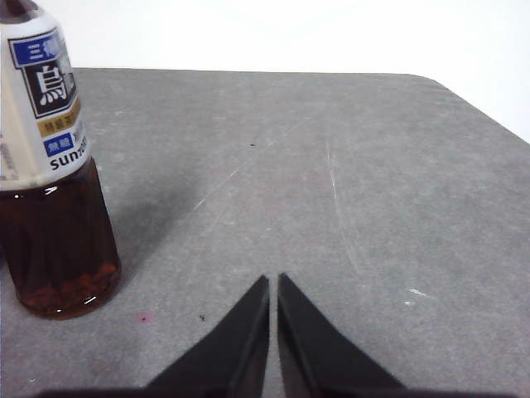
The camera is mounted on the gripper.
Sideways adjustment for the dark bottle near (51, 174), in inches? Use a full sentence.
The off-center distance of the dark bottle near (51, 174) from the gripper centerline is 4.0 in to the left.
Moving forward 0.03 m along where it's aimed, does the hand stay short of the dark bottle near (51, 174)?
yep
